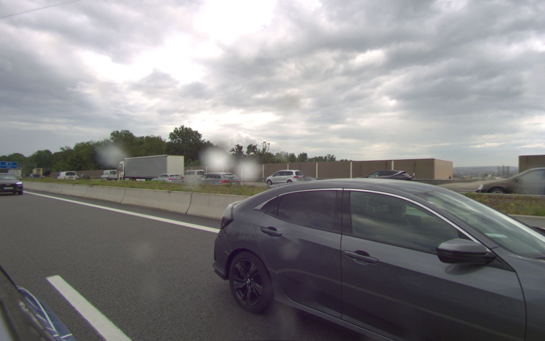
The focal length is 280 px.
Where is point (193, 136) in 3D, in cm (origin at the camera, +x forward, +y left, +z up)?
(7217, 1911, 810)

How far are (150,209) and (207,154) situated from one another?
5946 cm

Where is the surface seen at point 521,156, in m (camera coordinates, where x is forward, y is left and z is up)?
(24.84, -22.23, 1.13)

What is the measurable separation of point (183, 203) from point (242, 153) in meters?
46.2

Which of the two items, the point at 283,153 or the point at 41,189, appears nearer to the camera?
the point at 41,189

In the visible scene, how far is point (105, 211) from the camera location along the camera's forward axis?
38.1ft

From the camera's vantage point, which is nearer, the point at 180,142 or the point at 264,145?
the point at 264,145

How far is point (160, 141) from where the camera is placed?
7768 cm

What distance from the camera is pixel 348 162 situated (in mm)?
35633

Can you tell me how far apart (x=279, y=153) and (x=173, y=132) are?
1076 inches

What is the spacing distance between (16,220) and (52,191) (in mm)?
17238

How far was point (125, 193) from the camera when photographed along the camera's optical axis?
14.4m

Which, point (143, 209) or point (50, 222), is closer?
point (50, 222)

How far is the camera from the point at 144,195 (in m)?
13.0

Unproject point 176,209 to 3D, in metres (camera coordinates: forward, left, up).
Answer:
(10.91, 3.53, -1.50)

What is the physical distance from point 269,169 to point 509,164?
2853 cm

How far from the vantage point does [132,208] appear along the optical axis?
1261 centimetres

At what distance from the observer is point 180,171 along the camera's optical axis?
38.1 meters

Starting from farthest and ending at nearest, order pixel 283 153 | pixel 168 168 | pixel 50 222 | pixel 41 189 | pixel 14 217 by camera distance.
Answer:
1. pixel 283 153
2. pixel 168 168
3. pixel 41 189
4. pixel 14 217
5. pixel 50 222

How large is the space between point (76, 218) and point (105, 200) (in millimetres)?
6393

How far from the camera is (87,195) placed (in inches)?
713

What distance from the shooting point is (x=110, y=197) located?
51.2 ft

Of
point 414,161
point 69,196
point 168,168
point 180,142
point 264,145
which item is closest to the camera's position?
point 69,196
